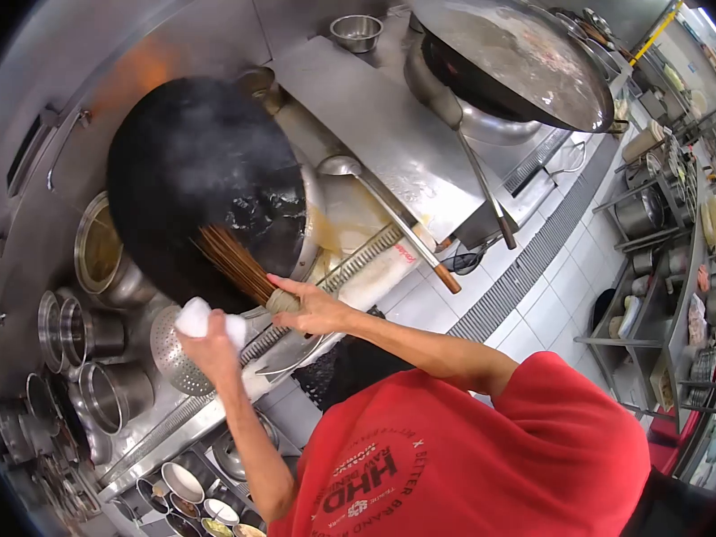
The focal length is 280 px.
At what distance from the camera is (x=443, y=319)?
145.0 centimetres

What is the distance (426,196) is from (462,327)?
101.5cm

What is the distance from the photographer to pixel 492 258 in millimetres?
1388

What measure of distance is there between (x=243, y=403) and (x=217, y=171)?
45.0 cm

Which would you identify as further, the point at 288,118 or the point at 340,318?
the point at 288,118

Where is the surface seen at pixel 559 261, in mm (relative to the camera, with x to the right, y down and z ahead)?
(1302, -39, 1431)

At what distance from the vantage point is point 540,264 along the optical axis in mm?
1459

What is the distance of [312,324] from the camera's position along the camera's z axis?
0.376 meters

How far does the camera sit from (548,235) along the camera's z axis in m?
1.460

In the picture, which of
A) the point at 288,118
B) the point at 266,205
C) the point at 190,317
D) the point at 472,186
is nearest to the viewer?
the point at 190,317

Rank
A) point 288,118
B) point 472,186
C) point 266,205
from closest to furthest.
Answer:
1. point 266,205
2. point 472,186
3. point 288,118

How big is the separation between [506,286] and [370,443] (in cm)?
144.3

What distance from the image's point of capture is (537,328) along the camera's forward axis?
4.405 ft

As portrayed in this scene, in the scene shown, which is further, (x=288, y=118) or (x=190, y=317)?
(x=288, y=118)

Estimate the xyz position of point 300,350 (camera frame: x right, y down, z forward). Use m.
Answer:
(-0.138, 0.196, 0.630)

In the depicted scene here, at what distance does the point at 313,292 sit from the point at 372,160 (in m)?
0.469

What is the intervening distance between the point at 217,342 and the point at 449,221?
58.7cm

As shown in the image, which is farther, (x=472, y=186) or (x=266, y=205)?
(x=472, y=186)

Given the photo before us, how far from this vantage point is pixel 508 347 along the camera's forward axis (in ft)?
4.433

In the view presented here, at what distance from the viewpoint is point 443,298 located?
1433 millimetres

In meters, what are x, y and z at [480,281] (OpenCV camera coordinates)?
(0.681, 0.076, 1.426)

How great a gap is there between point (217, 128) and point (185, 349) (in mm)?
414

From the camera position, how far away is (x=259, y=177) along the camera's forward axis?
0.566 meters
